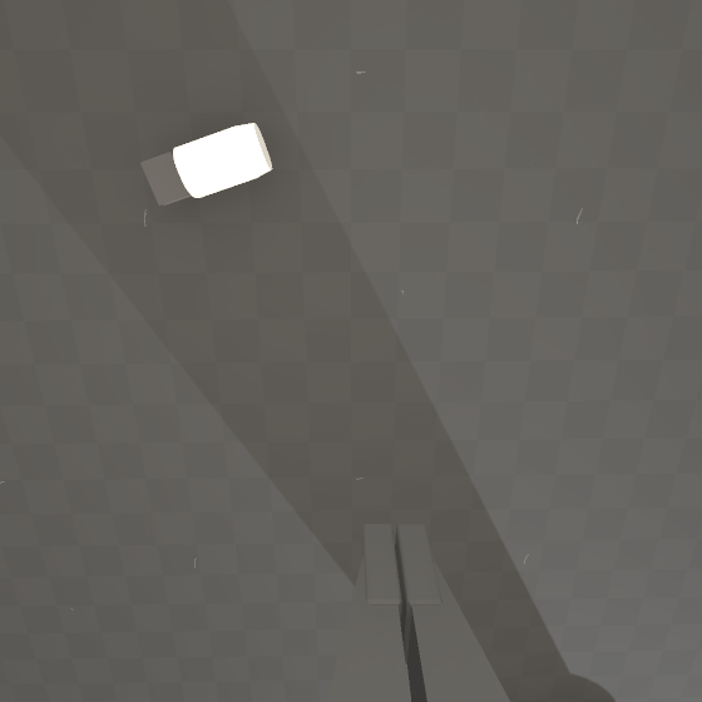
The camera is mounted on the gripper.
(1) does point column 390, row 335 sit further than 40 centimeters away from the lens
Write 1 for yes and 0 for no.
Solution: 0
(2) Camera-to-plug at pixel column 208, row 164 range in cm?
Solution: 14.5 centimeters
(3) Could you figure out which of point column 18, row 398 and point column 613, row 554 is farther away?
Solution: Point column 613, row 554
